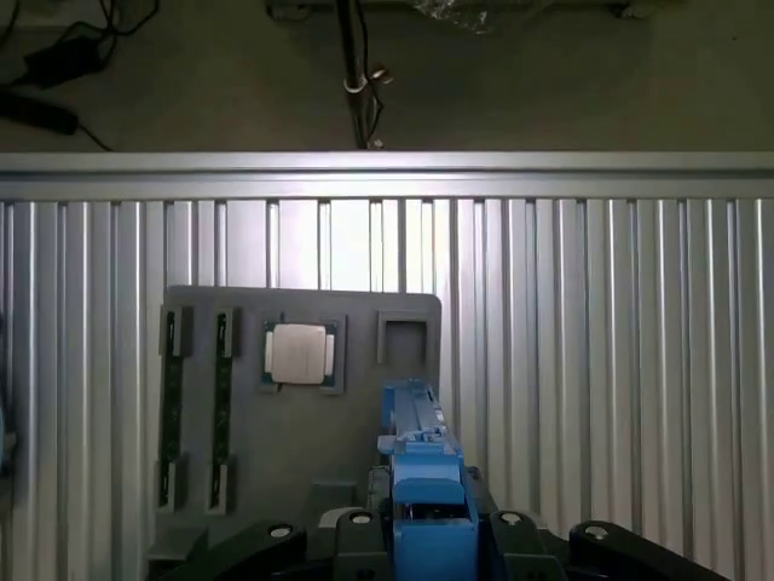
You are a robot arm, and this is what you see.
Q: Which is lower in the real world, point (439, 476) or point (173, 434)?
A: point (173, 434)
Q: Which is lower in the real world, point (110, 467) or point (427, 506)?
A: point (110, 467)
